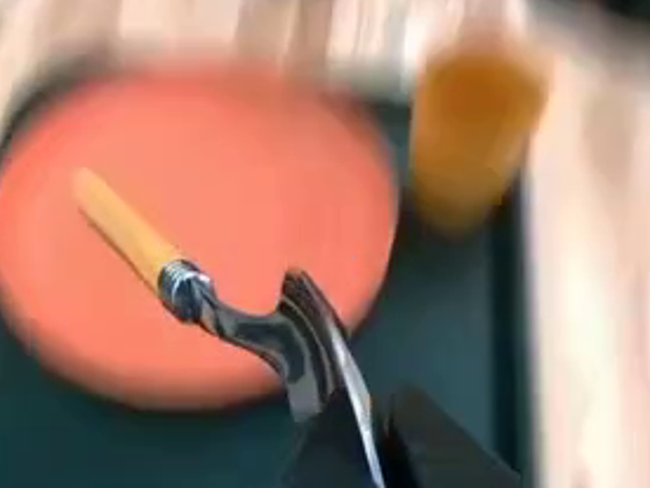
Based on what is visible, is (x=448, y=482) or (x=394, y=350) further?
(x=394, y=350)

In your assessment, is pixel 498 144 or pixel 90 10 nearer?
pixel 498 144

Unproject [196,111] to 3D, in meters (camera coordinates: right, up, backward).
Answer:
(-0.092, 0.093, -0.539)

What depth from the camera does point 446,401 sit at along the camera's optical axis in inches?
17.49

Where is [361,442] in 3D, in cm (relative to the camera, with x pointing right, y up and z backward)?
(0.4, -2.2, -8.5)

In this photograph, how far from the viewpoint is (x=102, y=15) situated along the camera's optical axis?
0.610 m

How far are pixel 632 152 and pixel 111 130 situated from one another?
0.369 m

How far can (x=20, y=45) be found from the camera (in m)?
0.586

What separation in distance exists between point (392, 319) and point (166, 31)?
30.1 cm

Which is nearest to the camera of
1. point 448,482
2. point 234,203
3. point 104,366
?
point 448,482

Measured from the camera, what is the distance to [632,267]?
0.505m

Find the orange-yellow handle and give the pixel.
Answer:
(123,232)

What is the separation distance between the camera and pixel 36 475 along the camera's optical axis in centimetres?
40.2

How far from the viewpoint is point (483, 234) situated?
1.679 feet

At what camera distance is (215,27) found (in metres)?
0.608

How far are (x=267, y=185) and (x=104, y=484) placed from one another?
221 mm

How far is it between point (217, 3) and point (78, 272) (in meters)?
0.274

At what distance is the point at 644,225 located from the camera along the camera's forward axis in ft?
1.723
